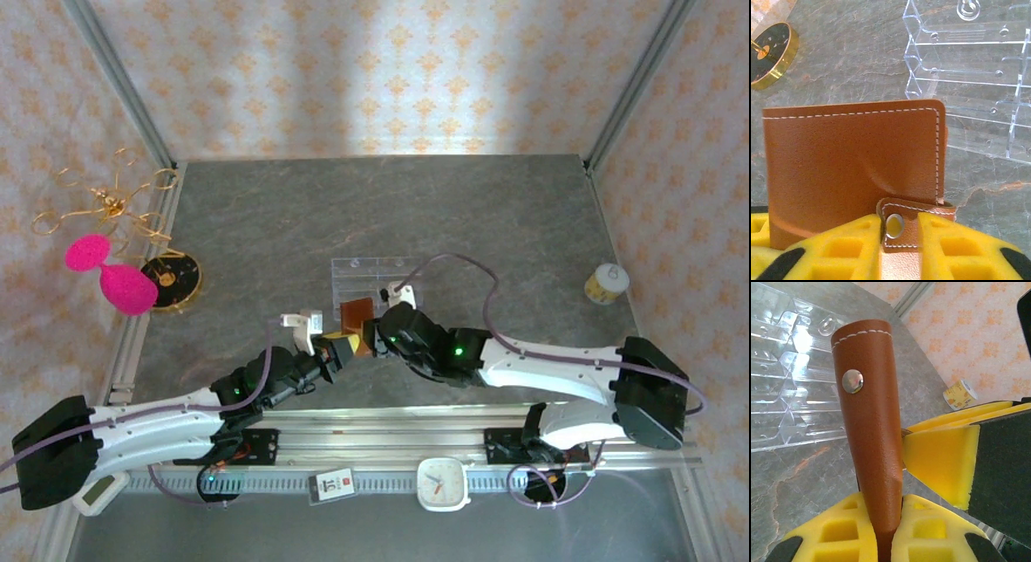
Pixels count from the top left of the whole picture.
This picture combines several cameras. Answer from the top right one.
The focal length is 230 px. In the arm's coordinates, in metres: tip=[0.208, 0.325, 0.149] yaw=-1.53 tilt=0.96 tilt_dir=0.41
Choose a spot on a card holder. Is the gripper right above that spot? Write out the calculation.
Card holder: at (853, 157)
Spot straight below the gripper: (902, 223)
Error right in the picture ≈ -0.010 m
Error up in the picture ≈ 0.023 m
Picture right, in the arm's axes = (cos(yaw), sin(yaw)) = (cos(-1.53), sin(-1.53)) = (0.041, -0.999)
Picture up, in the arm's axes = (-sin(yaw), cos(yaw)) = (0.999, 0.041)
Move = error right × picture right + error up × picture up = -0.010 × (0.041, -0.999) + 0.023 × (0.999, 0.041) = (0.023, 0.011) m
New position = tip + move = (0.208, 0.325) + (0.023, 0.011) = (0.231, 0.336) m
Length of the move = √(0.023² + 0.011²) = 0.025 m
Lined up (within 0.02 m)? 0.025 ≥ 0.02, so no
